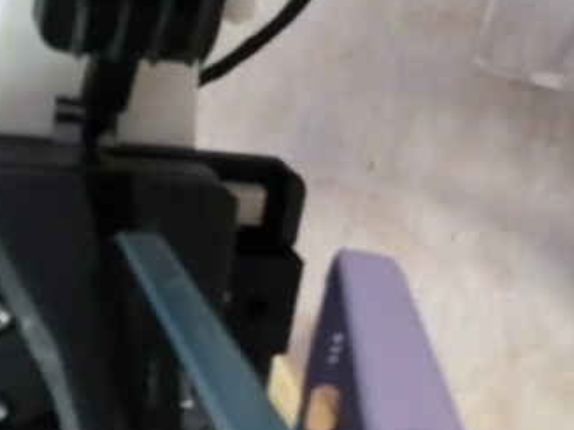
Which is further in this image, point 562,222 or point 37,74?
point 562,222

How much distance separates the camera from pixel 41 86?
0.194 meters

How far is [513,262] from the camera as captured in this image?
0.855 ft

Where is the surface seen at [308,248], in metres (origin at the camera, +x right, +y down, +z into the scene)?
(0.010, 0.016, 0.421)

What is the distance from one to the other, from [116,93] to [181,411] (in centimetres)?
8.5

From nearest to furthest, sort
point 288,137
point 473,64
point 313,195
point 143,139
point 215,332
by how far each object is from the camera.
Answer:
point 215,332
point 143,139
point 473,64
point 313,195
point 288,137

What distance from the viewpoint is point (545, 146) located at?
10.19 inches

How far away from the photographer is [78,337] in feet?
0.473

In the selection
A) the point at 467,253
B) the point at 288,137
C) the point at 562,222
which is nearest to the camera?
the point at 562,222

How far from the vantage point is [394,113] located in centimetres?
36.6

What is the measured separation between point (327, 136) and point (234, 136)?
171mm

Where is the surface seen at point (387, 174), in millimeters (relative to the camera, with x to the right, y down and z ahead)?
(40, -16, 358)

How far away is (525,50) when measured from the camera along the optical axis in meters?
0.281

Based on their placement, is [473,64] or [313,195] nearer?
[473,64]

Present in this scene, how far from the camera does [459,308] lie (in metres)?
0.283

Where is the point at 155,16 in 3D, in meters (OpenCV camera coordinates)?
(-0.025, -0.037, 0.166)

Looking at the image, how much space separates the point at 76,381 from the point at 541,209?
160 millimetres

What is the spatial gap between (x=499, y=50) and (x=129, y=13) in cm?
16.9

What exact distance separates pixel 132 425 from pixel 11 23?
0.315ft

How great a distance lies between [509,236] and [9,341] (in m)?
0.155

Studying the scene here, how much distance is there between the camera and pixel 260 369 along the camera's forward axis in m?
0.224

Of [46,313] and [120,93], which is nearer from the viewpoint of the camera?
[46,313]

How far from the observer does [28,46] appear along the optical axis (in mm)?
189
